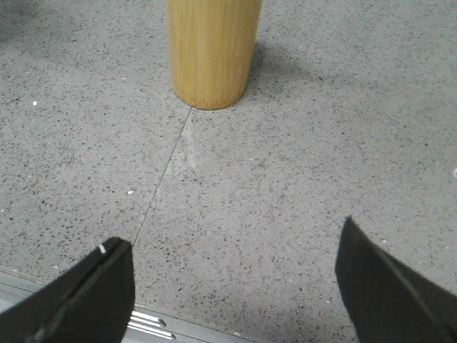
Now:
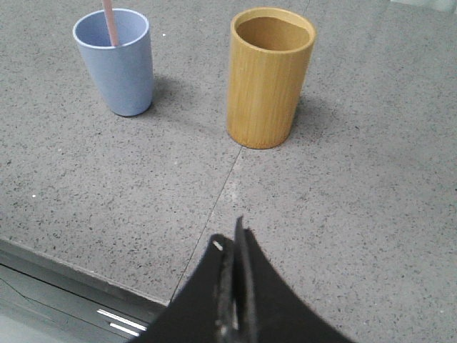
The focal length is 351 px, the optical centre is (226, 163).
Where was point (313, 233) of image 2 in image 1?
[272, 204]
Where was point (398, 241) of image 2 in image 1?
[364, 206]
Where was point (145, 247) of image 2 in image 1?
[78, 237]
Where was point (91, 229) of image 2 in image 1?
[11, 219]
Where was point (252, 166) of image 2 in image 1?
[203, 131]
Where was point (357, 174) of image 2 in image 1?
[320, 133]
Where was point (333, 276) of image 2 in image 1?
[294, 252]
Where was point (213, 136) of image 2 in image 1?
[157, 96]
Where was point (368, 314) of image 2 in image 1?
[332, 291]
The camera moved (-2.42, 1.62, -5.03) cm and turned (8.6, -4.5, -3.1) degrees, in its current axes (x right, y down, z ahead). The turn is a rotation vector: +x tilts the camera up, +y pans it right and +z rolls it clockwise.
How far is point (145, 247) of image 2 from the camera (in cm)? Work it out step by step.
In image 1: (78, 237)
Lens distortion: small
With the camera's turn undone = (78, 237) rotated by (-8.6, 4.5, 3.1) degrees = (99, 283)
Disparity in x = 99 - 145 = -46 px
Pixels from centre = 99 - 226 = -127 px
Depth = (focal length * move right - pixels from centre * move ahead) / disparity = (351 * (-2.42) - (-127) * (-5.03)) / (-46) = (-849.42 - 638.81) / (-46) = -1488.23 / (-46) = 32.4 cm
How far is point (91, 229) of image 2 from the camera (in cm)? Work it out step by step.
In image 1: (11, 219)
Lens distortion: small
With the camera's turn undone = (11, 219) rotated by (-8.6, 4.5, 3.1) degrees = (37, 260)
Disparity in x = 37 - 91 = -54 px
Pixels from centre = 37 - 226 = -189 px
Depth = (focal length * move right - pixels from centre * move ahead) / disparity = (351 * (-2.42) - (-189) * (-5.03)) / (-54) = (-849.42 - 950.67) / (-54) = -1800.09 / (-54) = 33.3 cm
